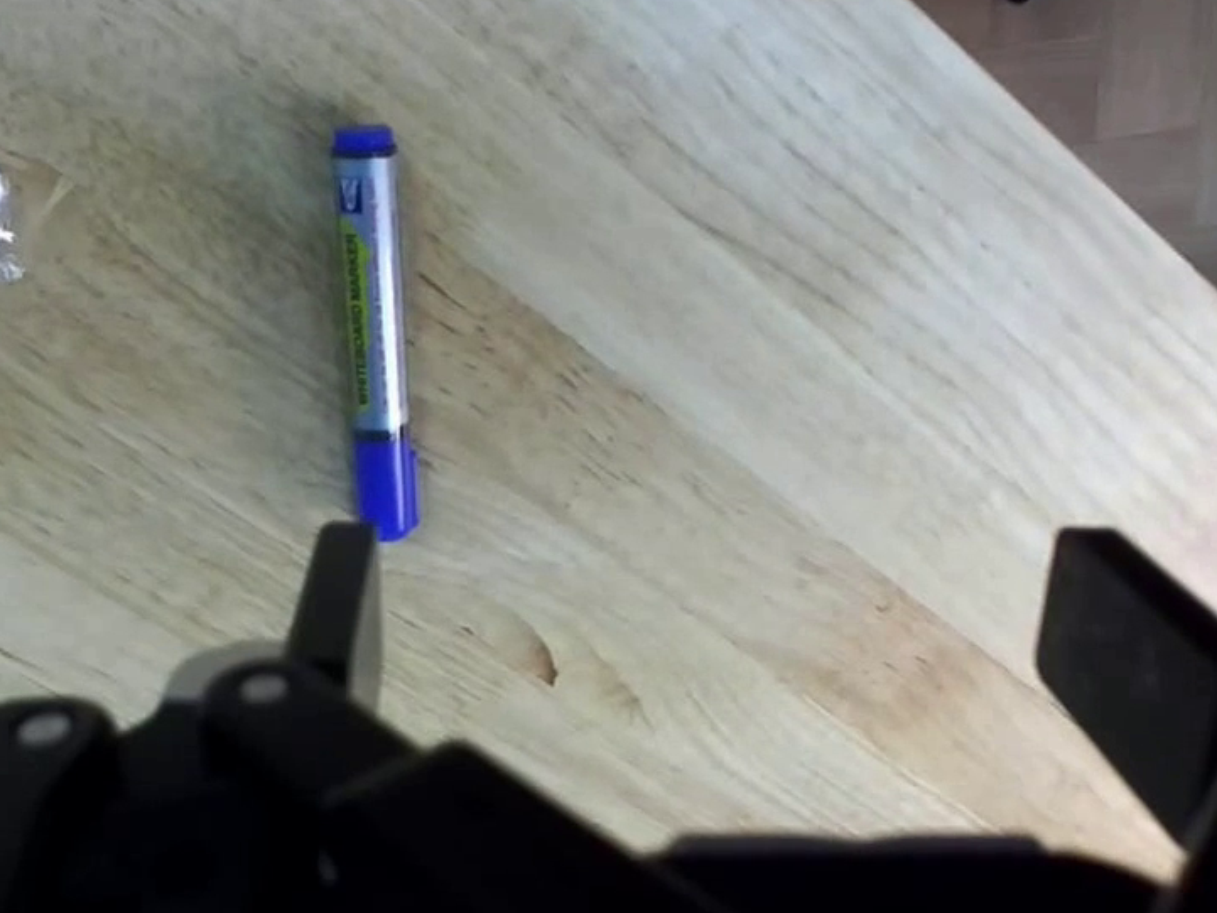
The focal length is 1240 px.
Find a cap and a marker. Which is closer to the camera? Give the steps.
Cap: pixel (387, 476), depth ≈ 38.4 cm
Marker: pixel (365, 152), depth ≈ 34.8 cm
Comparison: 34.8 < 38.4
Closer to the camera: marker
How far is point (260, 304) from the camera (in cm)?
37.7
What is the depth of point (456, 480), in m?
0.403
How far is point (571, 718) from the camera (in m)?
0.439
